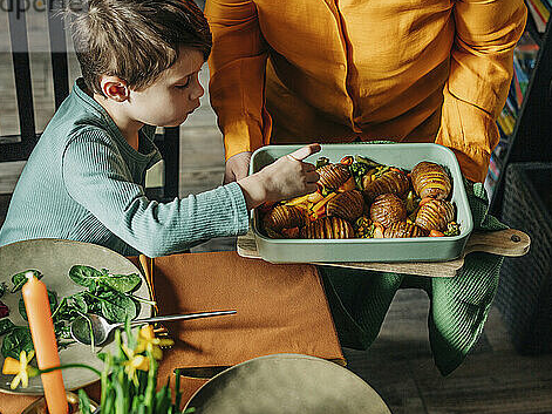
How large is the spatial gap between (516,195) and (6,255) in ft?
4.54

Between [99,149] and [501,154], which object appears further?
[501,154]

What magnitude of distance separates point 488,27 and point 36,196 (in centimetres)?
91

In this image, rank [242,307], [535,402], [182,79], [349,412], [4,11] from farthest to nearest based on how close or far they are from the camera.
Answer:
[4,11]
[535,402]
[182,79]
[242,307]
[349,412]

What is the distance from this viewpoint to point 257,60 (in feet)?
5.19

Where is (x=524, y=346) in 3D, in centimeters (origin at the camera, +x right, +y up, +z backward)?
(67, -38, -204)

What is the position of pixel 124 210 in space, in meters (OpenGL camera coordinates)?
(-0.24, -0.01, -1.19)

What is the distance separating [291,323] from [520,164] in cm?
116

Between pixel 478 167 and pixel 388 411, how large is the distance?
70cm

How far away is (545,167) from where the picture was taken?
2027 millimetres

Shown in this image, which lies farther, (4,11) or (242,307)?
(4,11)

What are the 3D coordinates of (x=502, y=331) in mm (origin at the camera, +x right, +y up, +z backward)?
(642, -353, -2133)

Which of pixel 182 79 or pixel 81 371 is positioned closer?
pixel 81 371

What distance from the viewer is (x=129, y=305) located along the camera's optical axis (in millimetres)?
1077

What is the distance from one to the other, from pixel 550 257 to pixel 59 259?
1.22m

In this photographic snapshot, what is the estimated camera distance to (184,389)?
1000mm

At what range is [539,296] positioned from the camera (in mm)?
1908

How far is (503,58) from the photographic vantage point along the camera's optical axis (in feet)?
4.86

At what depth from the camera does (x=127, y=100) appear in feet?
4.42

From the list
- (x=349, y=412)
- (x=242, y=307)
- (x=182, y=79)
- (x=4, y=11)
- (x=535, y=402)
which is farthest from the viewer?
(x=4, y=11)

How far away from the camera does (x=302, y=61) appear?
1.52m

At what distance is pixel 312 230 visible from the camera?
117 cm

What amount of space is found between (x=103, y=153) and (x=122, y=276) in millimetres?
248
